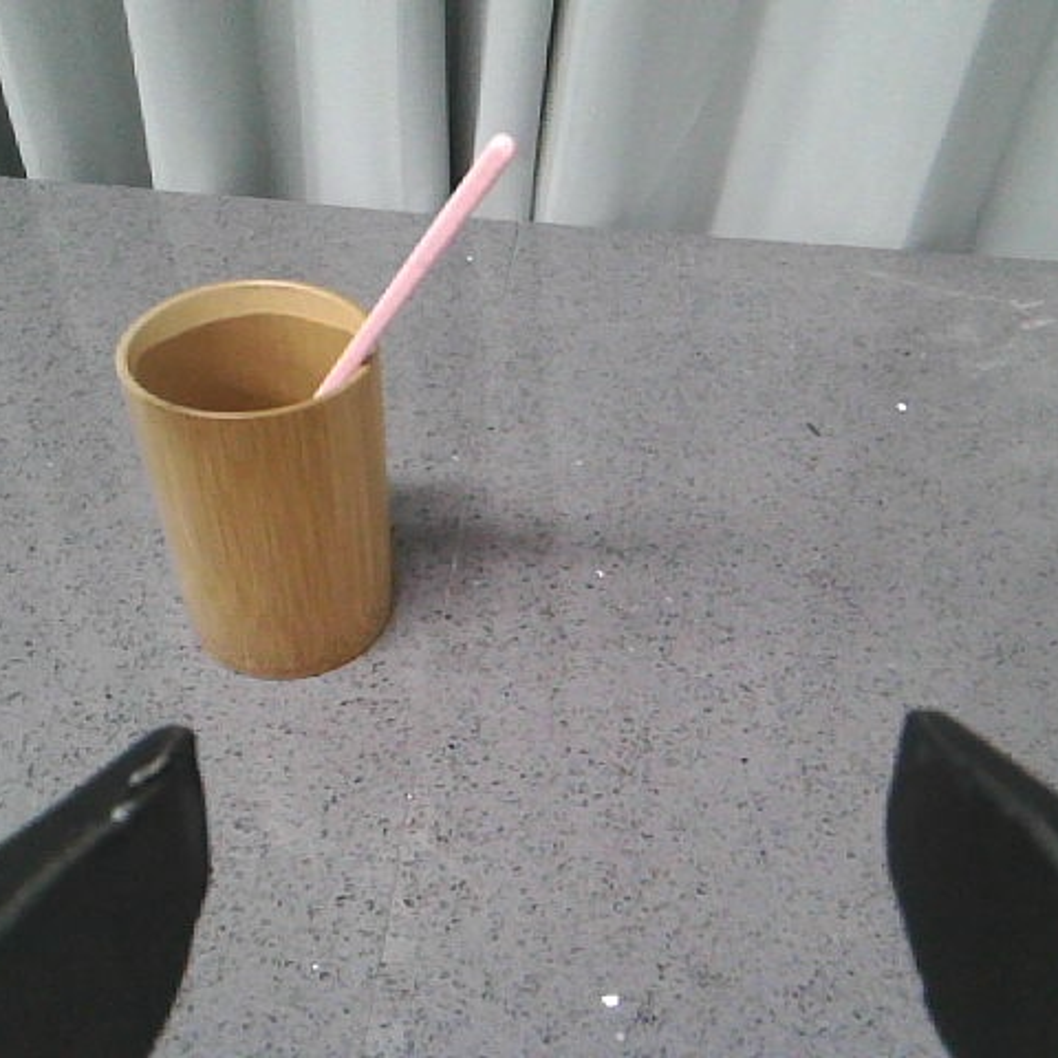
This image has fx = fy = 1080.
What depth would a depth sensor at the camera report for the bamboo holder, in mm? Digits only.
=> 344
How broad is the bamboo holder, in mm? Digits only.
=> 77
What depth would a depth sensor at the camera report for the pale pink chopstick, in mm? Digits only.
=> 318
